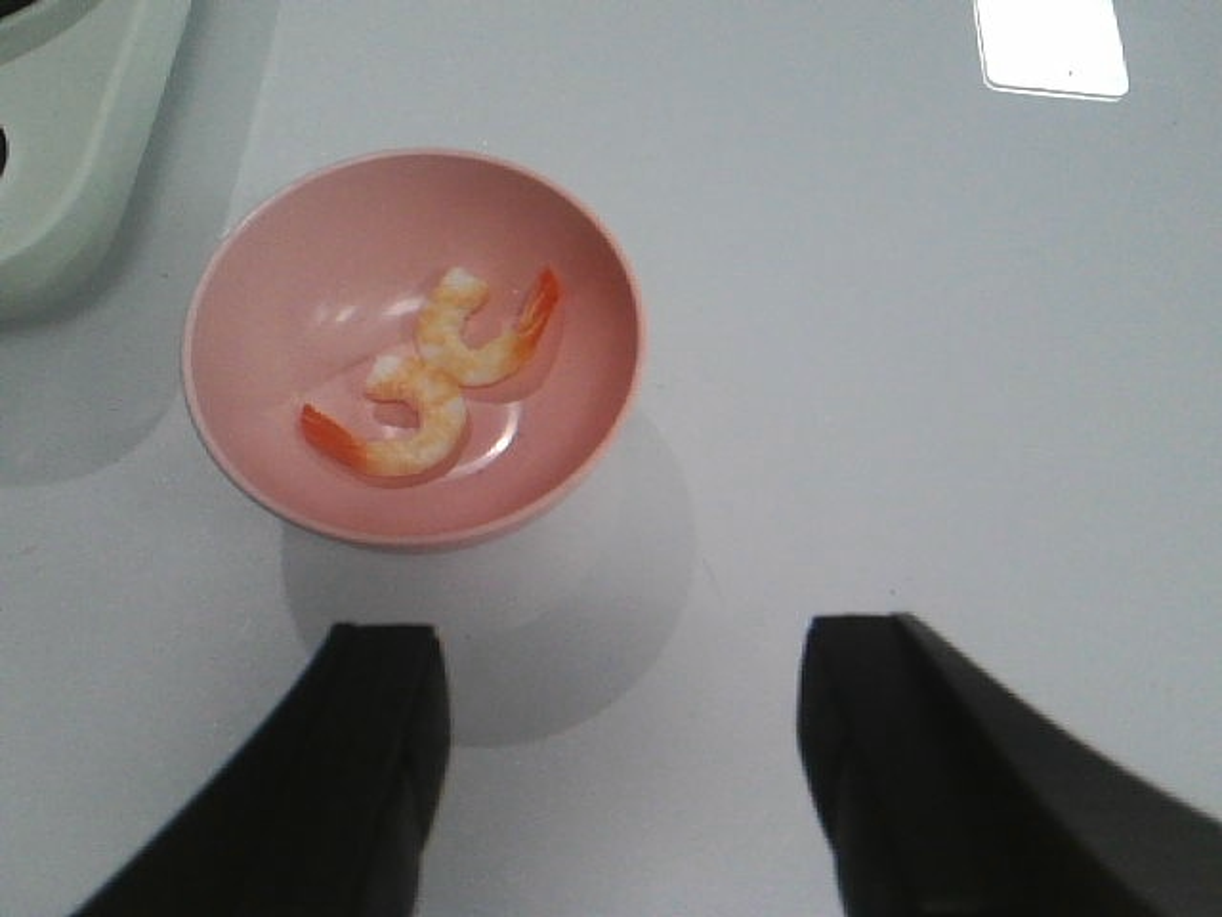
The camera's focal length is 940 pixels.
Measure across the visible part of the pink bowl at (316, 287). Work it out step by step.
True span ≈ 13.1 cm
Opposite edges: (184, 348), (642, 348)
Span in the image = 642 - 184 = 458 px
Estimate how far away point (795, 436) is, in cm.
33.7
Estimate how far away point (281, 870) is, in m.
0.079
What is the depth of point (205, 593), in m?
0.303
